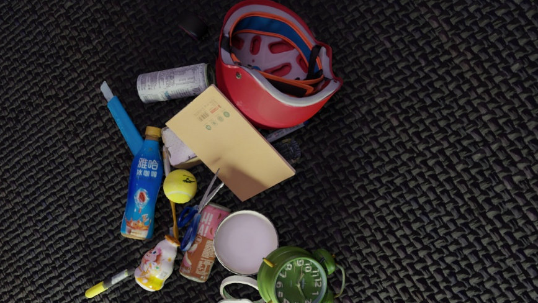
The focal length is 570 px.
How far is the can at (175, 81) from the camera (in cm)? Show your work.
Edge pixels: (136, 90), (214, 76)
True span across the view: about 15.3 cm
Span in the image = sqrt((214 - 136)^2 + (90 - 76)^2) = 79 px
Distance from the camera = focal length * true span / span in the image = 570 * 15.3 / 79 = 110.4 cm
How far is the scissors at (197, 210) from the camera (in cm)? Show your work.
Edge pixels: (218, 172), (180, 243)
True span across the view: about 15.0 cm
Span in the image = sqrt((218 - 180)^2 + (243 - 172)^2) = 81 px
Distance from the camera = focal length * true span / span in the image = 570 * 15.0 / 81 = 105.6 cm
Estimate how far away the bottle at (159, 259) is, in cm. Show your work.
Edge pixels: (173, 237), (142, 288)
True span across the view: about 11.4 cm
Span in the image = sqrt((173 - 142)^2 + (288 - 237)^2) = 60 px
Distance from the camera = focal length * true span / span in the image = 570 * 11.4 / 60 = 108.3 cm
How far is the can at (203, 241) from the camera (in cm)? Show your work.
Edge pixels: (221, 205), (190, 279)
True span across the view: about 15.1 cm
Span in the image = sqrt((221 - 190)^2 + (279 - 205)^2) = 80 px
Distance from the camera = focal length * true span / span in the image = 570 * 15.1 / 80 = 107.6 cm
